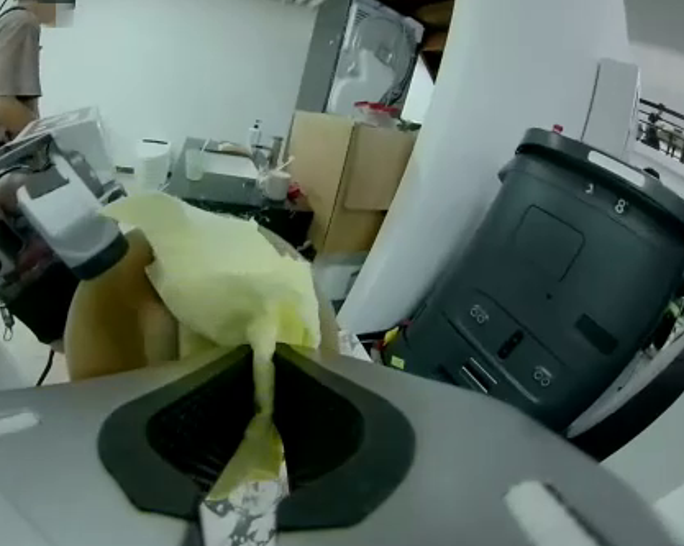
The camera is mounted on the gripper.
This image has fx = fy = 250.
I want the depth gap: how far behind the point at (x=424, y=364) is the point at (x=259, y=50)? Reply in plain English. -> 124.4 cm behind.
Taking depth into account, what's the distance between the point at (x=471, y=71) and the point at (x=424, y=364)? Reply in plain English. -> Looks like 89.1 cm.
Let me know whether the point at (x=471, y=71) is farther from the camera than 31 cm. Reply YES or NO. -> YES
Guess how far the point at (x=150, y=374) is from the lens. Reply in plain English. -> 6.4 cm, roughly.
What's the distance between the point at (x=259, y=50) and the point at (x=174, y=130)? Reply in plain English. -> About 146.0 cm apart.
i need the depth for the point at (x=174, y=130)
Reply in plain English. -> That's 213.4 cm.
What depth does the camera see the point at (x=446, y=151) at? Reply in plain English. -> Around 69.2 cm.
